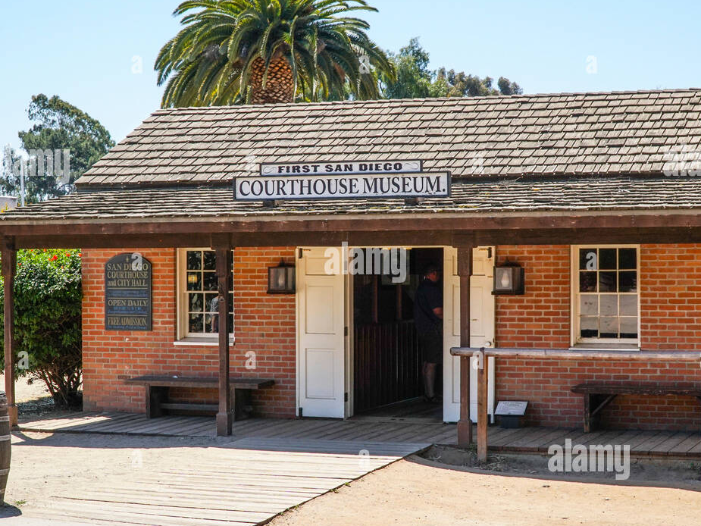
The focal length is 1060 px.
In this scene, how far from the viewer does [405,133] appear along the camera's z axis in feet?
48.3

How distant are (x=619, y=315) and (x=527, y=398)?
1476 millimetres

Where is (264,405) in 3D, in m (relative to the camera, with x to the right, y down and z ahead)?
(-1.13, 1.85, 13.83)

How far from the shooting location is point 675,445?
11146 mm

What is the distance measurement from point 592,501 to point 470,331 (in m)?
3.07

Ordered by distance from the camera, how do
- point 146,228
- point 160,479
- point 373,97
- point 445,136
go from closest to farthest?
point 160,479
point 146,228
point 445,136
point 373,97

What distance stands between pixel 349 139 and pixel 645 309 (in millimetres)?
4732

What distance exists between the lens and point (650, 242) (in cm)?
1129

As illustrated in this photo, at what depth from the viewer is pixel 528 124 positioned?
1440 cm

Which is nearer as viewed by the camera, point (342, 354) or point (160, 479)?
point (160, 479)

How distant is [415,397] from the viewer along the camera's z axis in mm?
16148

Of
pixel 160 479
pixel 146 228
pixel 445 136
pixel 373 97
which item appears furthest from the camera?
pixel 373 97

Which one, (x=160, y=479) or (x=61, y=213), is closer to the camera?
(x=160, y=479)

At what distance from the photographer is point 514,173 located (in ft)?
42.9

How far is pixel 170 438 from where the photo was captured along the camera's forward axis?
1227 cm

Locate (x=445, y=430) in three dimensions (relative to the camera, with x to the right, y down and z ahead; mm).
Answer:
(1118, 1981, 12490)

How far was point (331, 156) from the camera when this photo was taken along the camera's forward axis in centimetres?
1424

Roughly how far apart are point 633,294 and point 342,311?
141 inches

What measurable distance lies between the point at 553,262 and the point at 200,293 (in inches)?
186

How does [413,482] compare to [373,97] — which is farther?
[373,97]

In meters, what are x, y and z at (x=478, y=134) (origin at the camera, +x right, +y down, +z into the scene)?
(1.73, -1.73, 14.38)

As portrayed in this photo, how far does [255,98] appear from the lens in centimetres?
2797

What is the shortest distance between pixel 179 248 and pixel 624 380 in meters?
5.77
